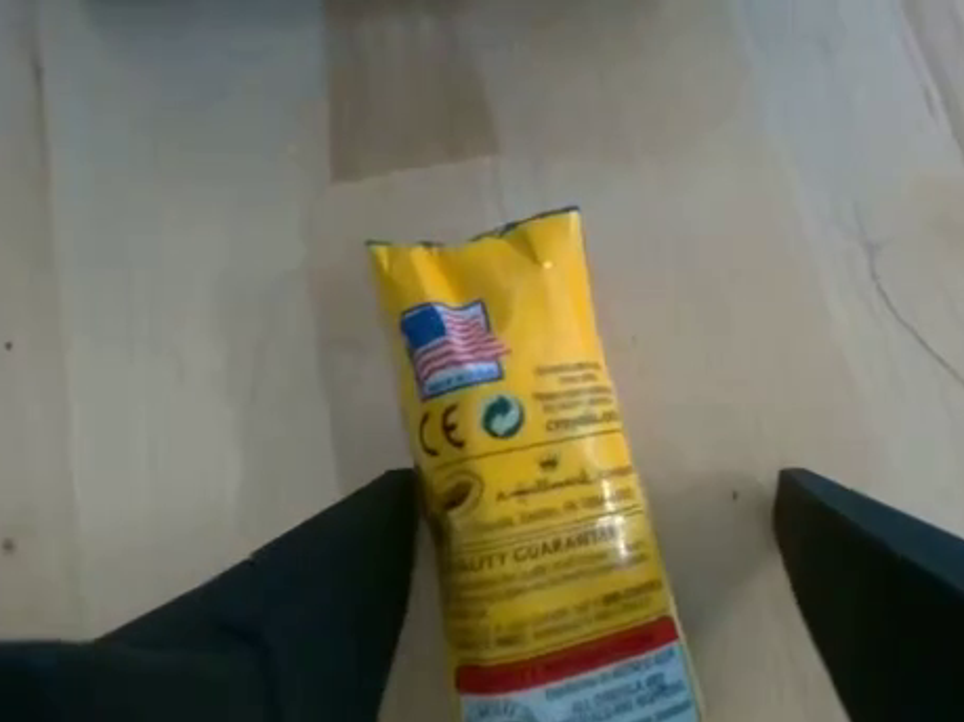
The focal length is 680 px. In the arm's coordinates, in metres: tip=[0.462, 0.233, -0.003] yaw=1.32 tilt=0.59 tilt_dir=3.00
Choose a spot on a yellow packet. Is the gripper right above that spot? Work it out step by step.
Yellow packet: at (534, 504)
Going straight down, the gripper lands at: (610, 492)
Error right in the image: about -0.011 m
Error up in the image: about -0.003 m
Image right, in the arm's axes = (cos(yaw), sin(yaw)) = (cos(1.32), sin(1.32)) = (0.248, 0.969)
Image up, in the arm's axes = (-sin(yaw), cos(yaw)) = (-0.969, 0.248)
Move = error right * image right + error up * image up = -0.011 * (0.248, 0.969) + (-0.003) * (-0.969, 0.248) = (0.000, -0.011) m
Goal = tip + move = (0.462, 0.233) + (0.000, -0.011) = (0.462, 0.222) m
Length of the move = sqrt(0.000^2 + (-0.011)^2) = 0.011 m
Lined up (within 0.02 m)? 0.011 < 0.02, so yes
